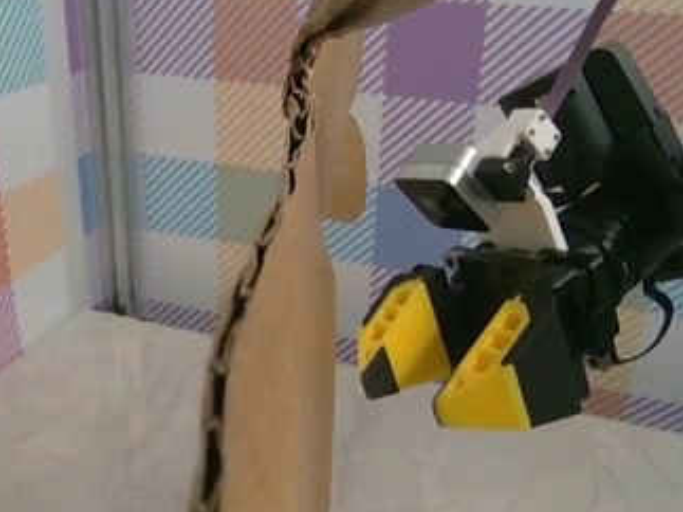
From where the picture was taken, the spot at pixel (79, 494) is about 614 mm away.
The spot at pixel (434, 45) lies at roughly 764 mm from the camera.
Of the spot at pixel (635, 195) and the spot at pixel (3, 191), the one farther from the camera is the spot at pixel (3, 191).
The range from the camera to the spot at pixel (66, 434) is 682 mm.
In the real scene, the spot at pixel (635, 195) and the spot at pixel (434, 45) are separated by 366 mm, point to point.
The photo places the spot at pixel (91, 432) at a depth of 688 mm.
